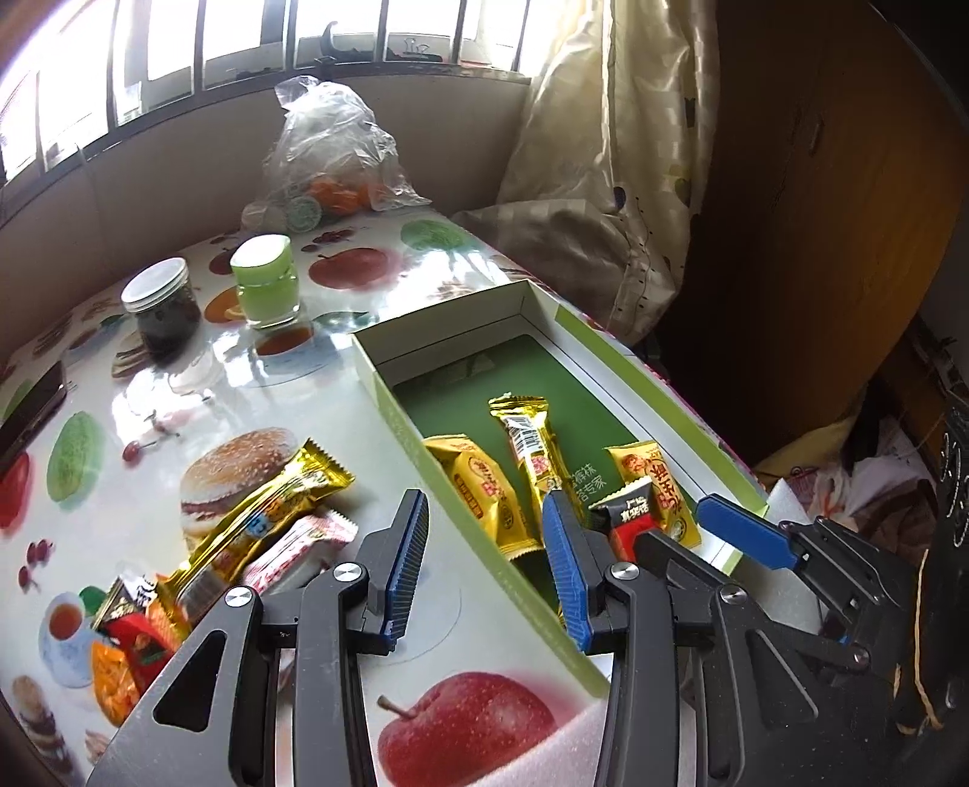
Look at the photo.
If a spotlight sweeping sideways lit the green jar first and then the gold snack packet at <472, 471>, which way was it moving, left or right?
Right.
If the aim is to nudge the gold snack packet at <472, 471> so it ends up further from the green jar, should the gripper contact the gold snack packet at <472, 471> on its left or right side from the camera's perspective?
Left.
